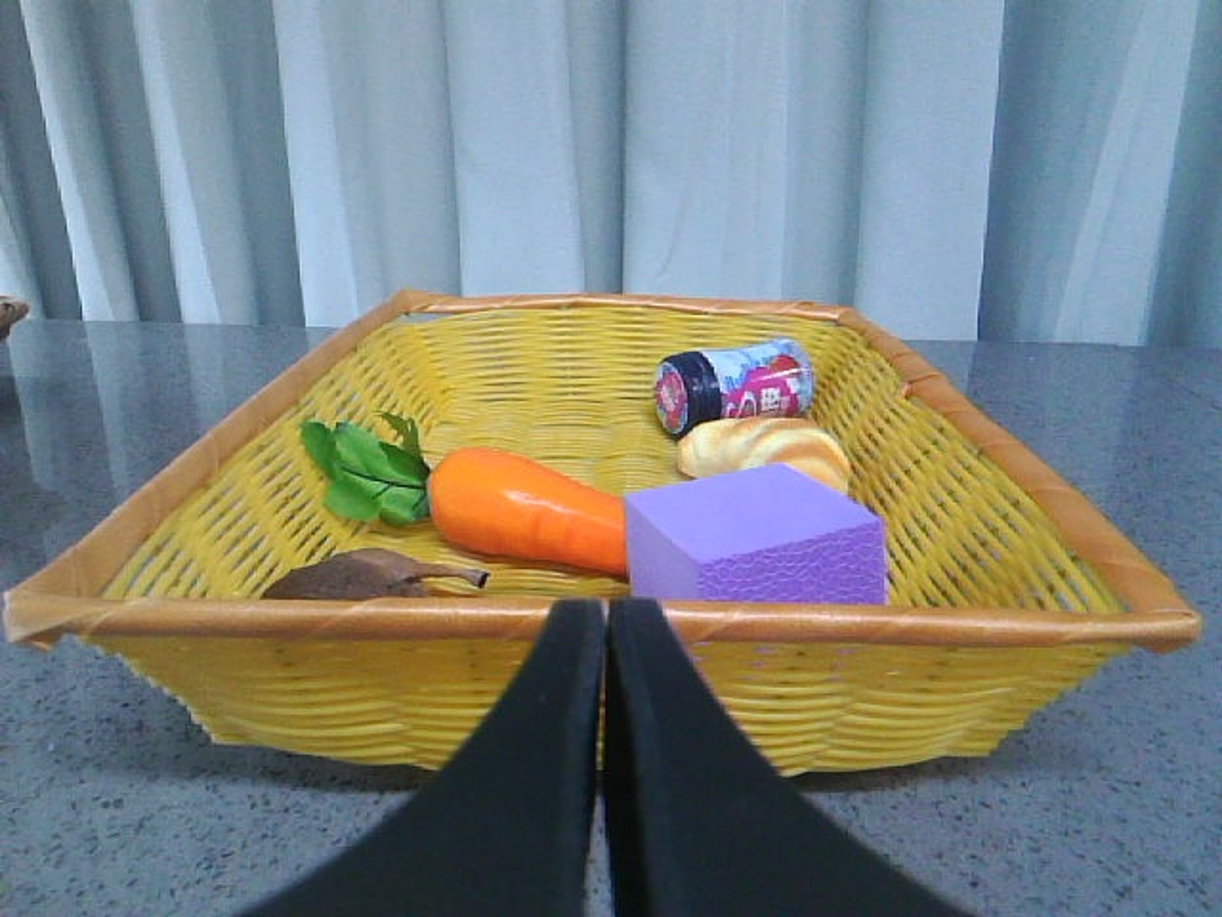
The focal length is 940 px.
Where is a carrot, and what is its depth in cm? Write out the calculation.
Location: (503, 505)
Opposite edges: (521, 559), (537, 462)
Size in the image = √((537 − 521)² + (559 − 462)²) = 98 px
Physical size ≈ 3.8 cm
Depth = focal length × physical size ÷ size in the image = 940 × 3.8 ÷ 98 = 36.4 cm
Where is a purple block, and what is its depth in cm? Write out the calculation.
Location: (766, 533)
Opposite edges: (627, 533), (883, 533)
Size in the image = 883 − 627 = 256 px
Physical size ≈ 7.4 cm
Depth = focal length × physical size ÷ size in the image = 940 × 7.4 ÷ 256 = 27.2 cm
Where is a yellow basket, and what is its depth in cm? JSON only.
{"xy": [1020, 591], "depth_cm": 27.1}
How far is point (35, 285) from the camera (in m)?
0.775
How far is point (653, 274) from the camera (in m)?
0.723
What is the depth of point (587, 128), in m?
0.696
